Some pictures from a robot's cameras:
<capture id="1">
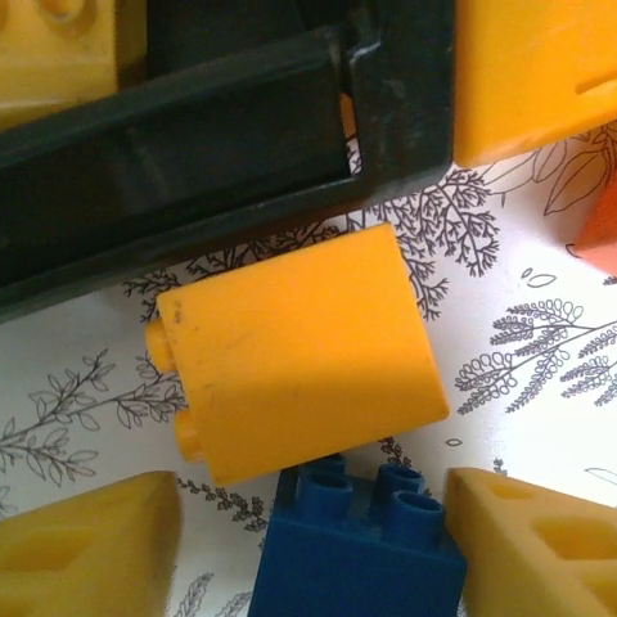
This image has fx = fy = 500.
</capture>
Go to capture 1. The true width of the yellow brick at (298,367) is four centimetres.
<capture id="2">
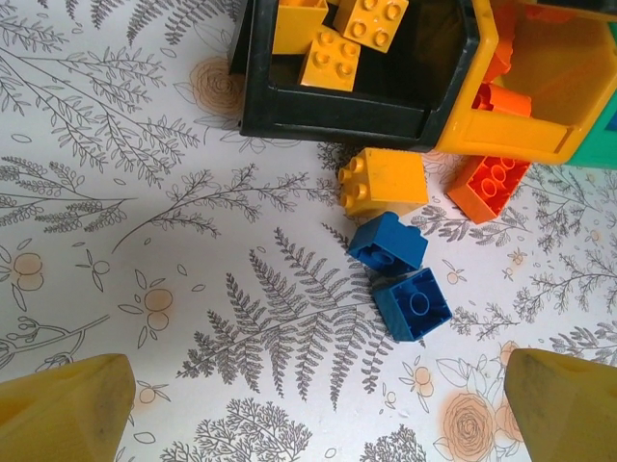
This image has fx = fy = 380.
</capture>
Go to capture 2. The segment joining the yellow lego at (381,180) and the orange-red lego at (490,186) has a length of ten centimetres.
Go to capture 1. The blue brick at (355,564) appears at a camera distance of eight centimetres.
